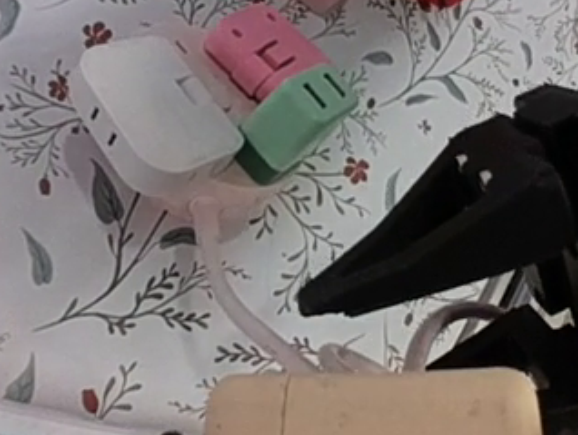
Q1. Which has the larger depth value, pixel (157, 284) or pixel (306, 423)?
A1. Pixel (157, 284)

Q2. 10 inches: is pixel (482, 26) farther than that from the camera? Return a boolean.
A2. True

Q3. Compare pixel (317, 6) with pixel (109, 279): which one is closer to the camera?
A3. Pixel (109, 279)

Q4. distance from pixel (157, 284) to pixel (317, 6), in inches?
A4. 7.7 inches

